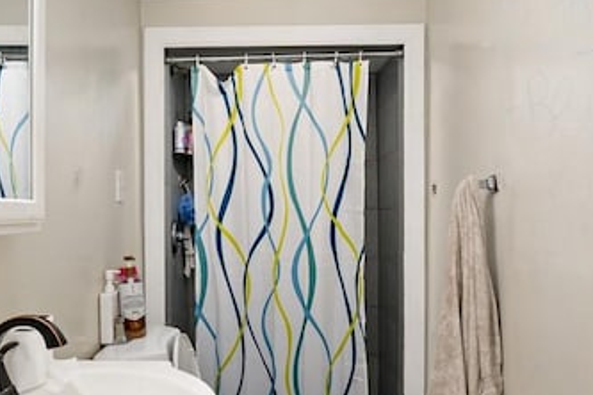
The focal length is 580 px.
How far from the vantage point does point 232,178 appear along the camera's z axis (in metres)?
2.46

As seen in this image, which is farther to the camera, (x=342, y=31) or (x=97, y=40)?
(x=342, y=31)

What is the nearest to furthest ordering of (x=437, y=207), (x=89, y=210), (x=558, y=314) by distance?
(x=558, y=314) → (x=89, y=210) → (x=437, y=207)

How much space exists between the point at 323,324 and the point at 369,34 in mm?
1242

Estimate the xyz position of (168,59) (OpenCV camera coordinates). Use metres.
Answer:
(-0.57, -0.60, 2.54)

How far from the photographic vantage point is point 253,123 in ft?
8.06

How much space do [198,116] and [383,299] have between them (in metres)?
1.33

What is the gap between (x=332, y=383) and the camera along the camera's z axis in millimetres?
2465

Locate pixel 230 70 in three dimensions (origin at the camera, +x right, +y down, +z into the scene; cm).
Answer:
(-30, -56, 259)

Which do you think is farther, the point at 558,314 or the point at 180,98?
the point at 180,98

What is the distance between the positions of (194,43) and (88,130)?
85 centimetres

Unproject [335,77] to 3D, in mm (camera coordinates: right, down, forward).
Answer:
(159, -501, 2468)

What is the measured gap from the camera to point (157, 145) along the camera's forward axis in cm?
245

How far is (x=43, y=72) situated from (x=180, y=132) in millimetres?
1356

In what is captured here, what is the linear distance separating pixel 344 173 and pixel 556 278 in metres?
1.20

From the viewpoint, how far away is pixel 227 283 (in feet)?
8.06

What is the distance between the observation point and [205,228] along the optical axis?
245 centimetres

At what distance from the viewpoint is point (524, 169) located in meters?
1.52

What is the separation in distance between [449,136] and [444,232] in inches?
14.0

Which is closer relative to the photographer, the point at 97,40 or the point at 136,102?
the point at 97,40

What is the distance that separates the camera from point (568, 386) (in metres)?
1.28

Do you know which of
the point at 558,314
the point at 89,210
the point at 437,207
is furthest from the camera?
the point at 437,207

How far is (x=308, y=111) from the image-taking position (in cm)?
246
